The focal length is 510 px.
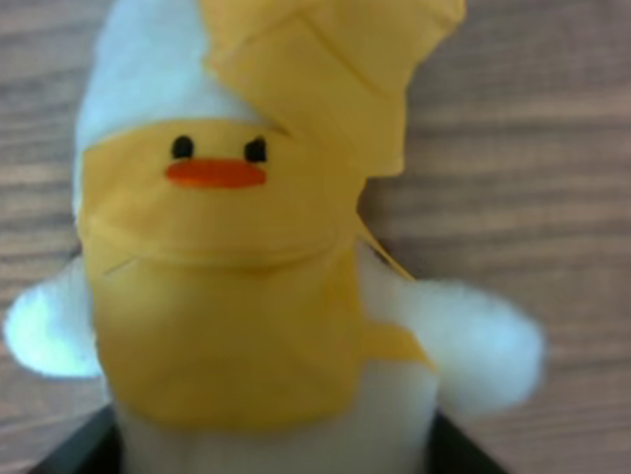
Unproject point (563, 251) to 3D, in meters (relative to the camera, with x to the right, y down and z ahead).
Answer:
(0.062, 0.004, 0.135)

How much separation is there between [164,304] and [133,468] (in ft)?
0.082

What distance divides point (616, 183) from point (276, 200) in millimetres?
94

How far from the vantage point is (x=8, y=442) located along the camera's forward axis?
0.453ft

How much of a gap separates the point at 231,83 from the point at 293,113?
0.011m

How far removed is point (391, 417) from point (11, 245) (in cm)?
9.8

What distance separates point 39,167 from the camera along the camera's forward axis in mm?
111

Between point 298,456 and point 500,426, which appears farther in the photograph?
point 500,426

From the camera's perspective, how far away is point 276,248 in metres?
0.077

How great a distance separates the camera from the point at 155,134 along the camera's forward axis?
0.080 metres

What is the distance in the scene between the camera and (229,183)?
0.077m

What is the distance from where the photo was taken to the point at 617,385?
0.154 metres

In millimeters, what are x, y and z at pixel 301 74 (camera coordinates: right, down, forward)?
(-2, -27, 83)

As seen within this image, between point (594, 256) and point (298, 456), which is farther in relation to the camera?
point (594, 256)

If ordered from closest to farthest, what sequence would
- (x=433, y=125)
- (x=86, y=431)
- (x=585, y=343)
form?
(x=86, y=431) → (x=433, y=125) → (x=585, y=343)

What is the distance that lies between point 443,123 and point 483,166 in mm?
15

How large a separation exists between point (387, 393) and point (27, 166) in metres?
0.093

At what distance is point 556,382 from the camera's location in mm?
151

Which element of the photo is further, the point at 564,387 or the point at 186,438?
the point at 564,387

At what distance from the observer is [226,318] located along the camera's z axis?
7.5 centimetres

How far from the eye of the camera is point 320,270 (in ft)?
0.261

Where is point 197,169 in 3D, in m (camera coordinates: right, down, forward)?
(-0.019, -0.011, 0.078)

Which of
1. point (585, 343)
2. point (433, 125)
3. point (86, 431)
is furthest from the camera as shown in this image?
point (585, 343)
